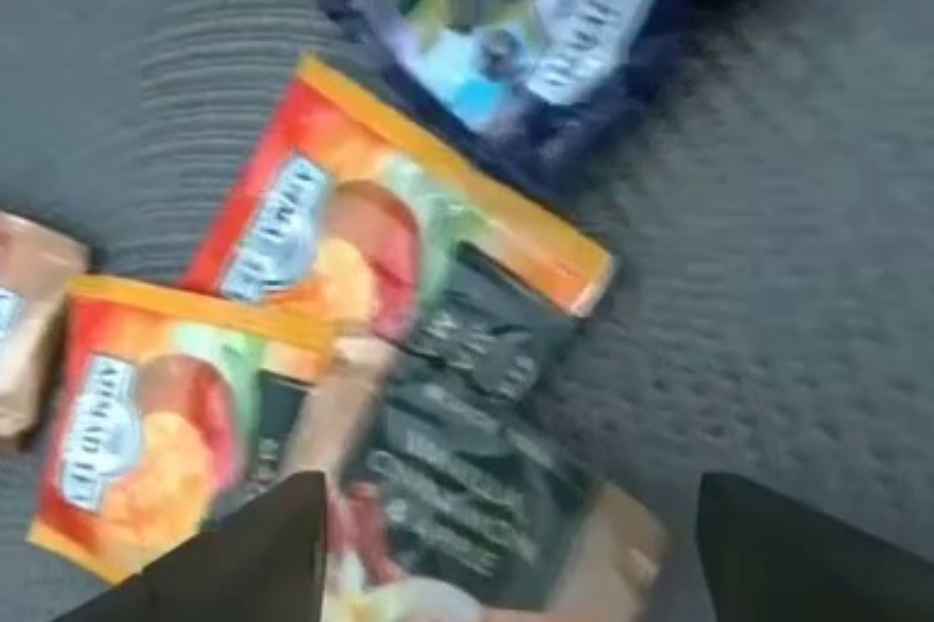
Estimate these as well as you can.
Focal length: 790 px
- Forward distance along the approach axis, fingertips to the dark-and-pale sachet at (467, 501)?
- 0.016 meters
